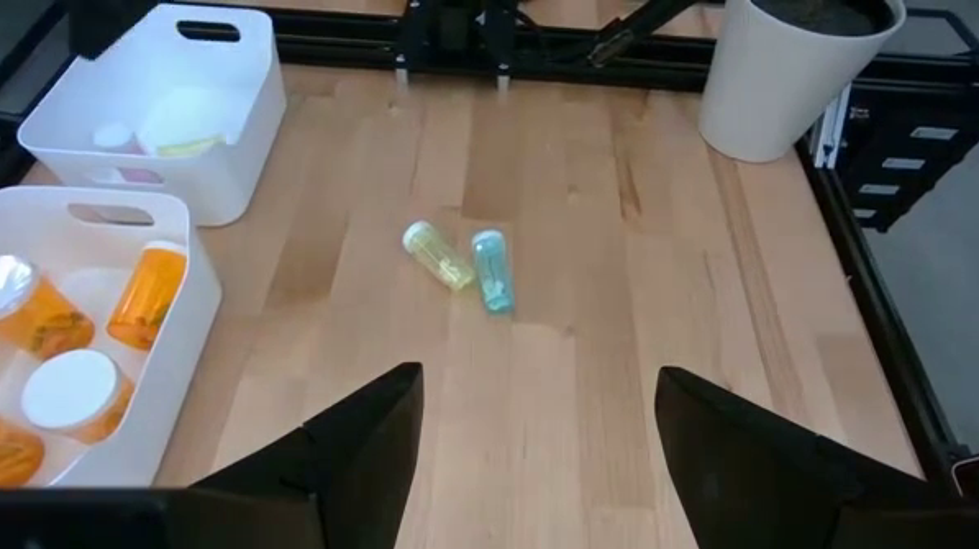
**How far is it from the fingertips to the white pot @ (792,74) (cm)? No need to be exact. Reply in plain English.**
The gap between the jaw tips and the white pot @ (792,74) is about 45 centimetres.

